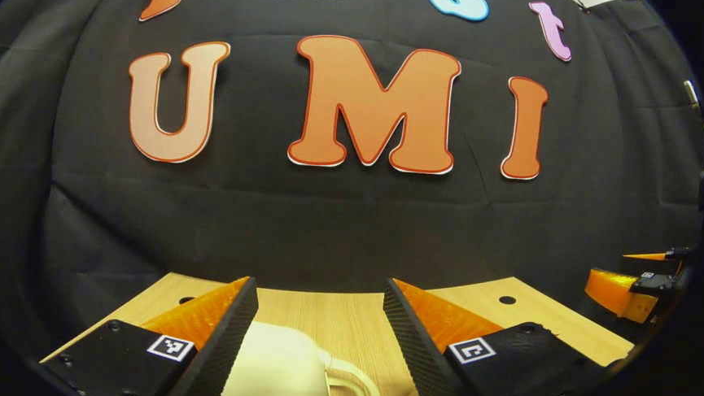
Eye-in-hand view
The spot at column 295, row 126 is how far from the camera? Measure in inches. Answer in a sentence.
From the lens, the spot at column 295, row 126 is about 22.5 inches away.
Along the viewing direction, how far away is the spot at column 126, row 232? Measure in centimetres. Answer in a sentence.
The distance between the lens and the spot at column 126, row 232 is 55.9 centimetres.
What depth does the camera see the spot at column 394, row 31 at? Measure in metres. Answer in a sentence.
Relative to the camera, the spot at column 394, row 31 sits at a depth of 0.526 metres.
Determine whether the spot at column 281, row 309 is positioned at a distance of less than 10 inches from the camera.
No
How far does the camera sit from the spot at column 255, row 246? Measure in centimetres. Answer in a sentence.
From the lens, the spot at column 255, row 246 is about 65.8 centimetres away.
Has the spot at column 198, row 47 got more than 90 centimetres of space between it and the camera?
No
